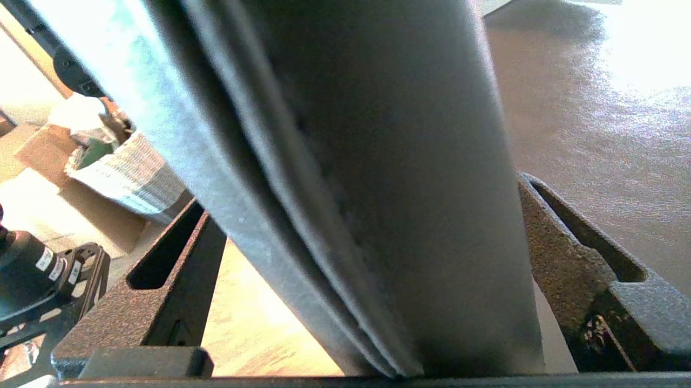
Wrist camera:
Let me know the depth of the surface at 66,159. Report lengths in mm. Roughly 1014 millimetres.
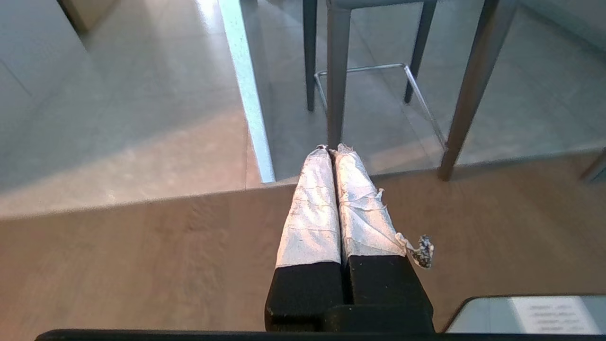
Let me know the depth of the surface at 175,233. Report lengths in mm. Roughly 892 millimetres.
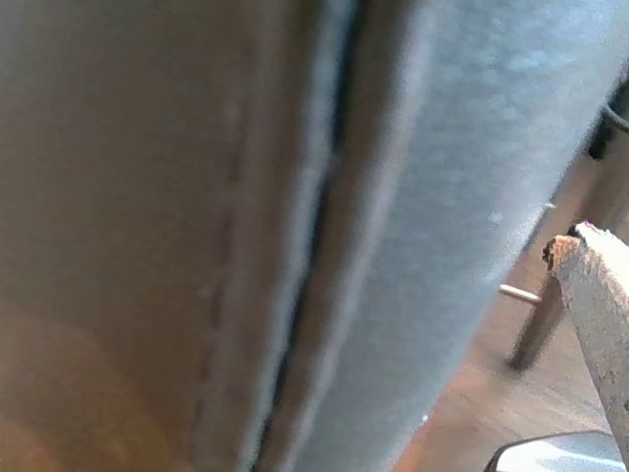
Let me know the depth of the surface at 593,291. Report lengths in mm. Roughly 116 millimetres.
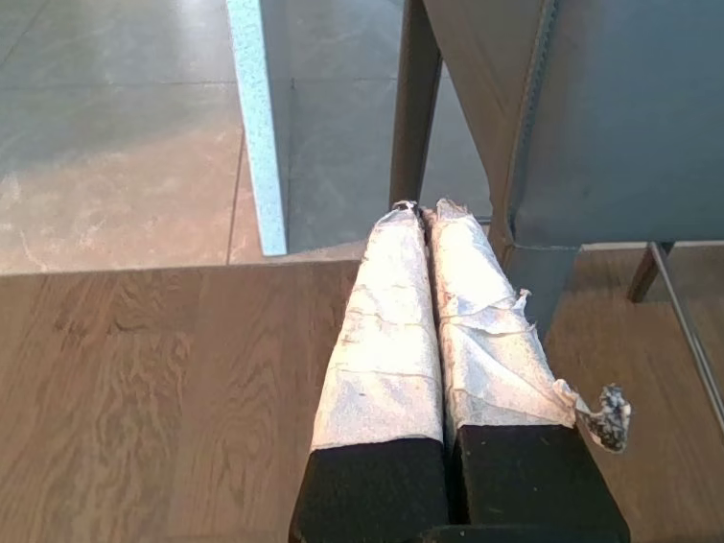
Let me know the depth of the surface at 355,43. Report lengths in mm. Roughly 1614 millimetres.
